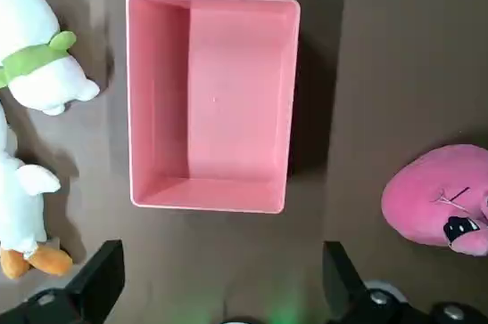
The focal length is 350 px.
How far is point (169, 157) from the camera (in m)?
0.615
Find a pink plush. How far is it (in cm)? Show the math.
Pixel: (450, 198)
Edges: (421, 157), (486, 254)
Size in the image = sqrt((486 - 421)**2 + (254 - 157)**2) = 117 px
Physical size ~ 18.1 cm
Depth = focal length * physical size / size in the image = 350 * 18.1 / 117 = 54.1 cm
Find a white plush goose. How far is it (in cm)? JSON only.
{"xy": [10, 185], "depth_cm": 57.3}
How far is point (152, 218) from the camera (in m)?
0.655
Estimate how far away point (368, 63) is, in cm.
58.4
